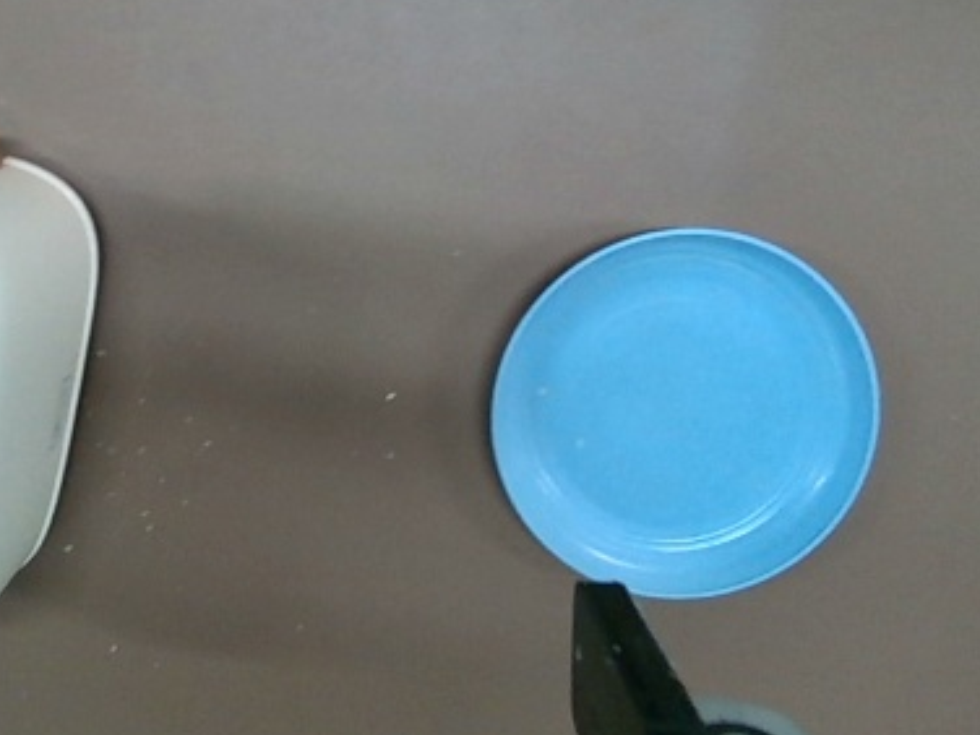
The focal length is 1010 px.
Looking at the picture, what's the actual width of the plate located at <684, 407>? (Unit: metres) 0.197 metres
